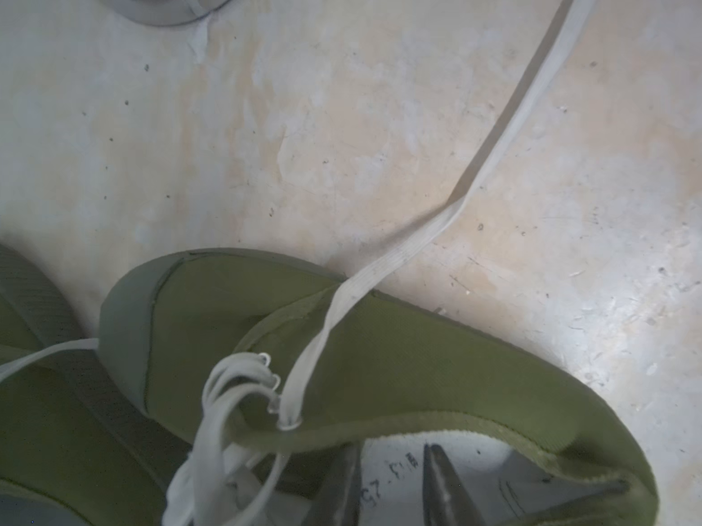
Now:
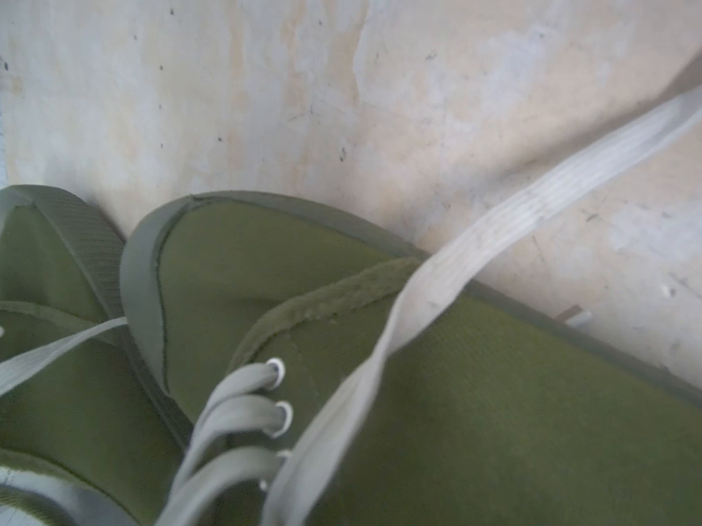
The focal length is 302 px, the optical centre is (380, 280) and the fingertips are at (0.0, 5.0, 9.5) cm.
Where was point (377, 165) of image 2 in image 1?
[295, 219]
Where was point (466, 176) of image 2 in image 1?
[350, 227]
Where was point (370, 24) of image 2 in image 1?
[288, 138]
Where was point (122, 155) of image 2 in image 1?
[55, 204]
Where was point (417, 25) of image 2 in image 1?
[317, 144]
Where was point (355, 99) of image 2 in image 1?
[279, 179]
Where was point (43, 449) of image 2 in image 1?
out of view
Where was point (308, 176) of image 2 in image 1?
[245, 225]
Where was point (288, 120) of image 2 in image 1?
[230, 187]
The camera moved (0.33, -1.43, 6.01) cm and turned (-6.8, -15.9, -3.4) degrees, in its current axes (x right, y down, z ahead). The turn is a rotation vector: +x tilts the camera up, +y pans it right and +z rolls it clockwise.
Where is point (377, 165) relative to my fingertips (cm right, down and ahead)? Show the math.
In image 1: (295, 219)
Lens distortion: small
With the camera's turn undone = (295, 219) rotated by (6.8, 15.9, 3.4) degrees = (384, 181)
Parallax in y = 181 - 165 = 16 px
Pixels from centre = 181 - 280 = -99 px
Depth = (focal length * move down - pixels from centre * move ahead) / parallax = (302 * (-1.43) - (-99) * 6.01) / 16 = (-431.86 - (-594.99)) / 16 = 163.13 / 16 = 10.2 cm
Right of the camera: about -0.1 cm
Down from the camera: about -3.7 cm
Offset = (right, down, depth) - fingertips = (-0.1, -3.7, 10.2) - (0.0, 5.0, 9.5) = (-0.1, -8.7, 0.7) cm
Is that point where the fingertips would close? no
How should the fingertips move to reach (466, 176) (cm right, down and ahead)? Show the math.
In image 1: (350, 227)
Lens distortion: small
With the camera's turn undone = (350, 227) rotated by (6.8, 15.9, 3.4) degrees = (439, 189)
Parallax in x = 439 - 466 = -27 px
Pixels from centre = 439 - 380 = 59 px
Depth = (focal length * move right - pixels from centre * move ahead) / parallax = (302 * 0.33 - 59 * 6.01) / (-27) = (99.66 - 354.59) / (-27) = -254.93 / (-27) = 9.4 cm
Right of the camera: about 2.7 cm
Down from the camera: about -3.1 cm
Offset = (right, down, depth) - fingertips = (2.7, -3.1, 9.4) - (0.0, 5.0, 9.5) = (2.7, -8.1, -0.1) cm
Is that point where the fingertips would close? no
